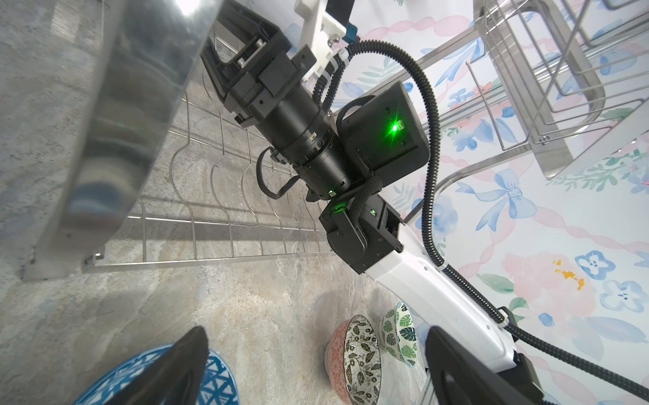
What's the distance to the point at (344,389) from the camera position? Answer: approximately 29.5 centimeters
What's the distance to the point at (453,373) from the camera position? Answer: approximately 7.6 centimeters
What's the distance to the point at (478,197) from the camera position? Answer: approximately 72.0 centimeters
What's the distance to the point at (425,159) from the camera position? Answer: approximately 19.7 centimeters
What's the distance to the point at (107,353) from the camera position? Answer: approximately 17.0 centimeters
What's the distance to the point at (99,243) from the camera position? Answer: approximately 10.9 centimeters
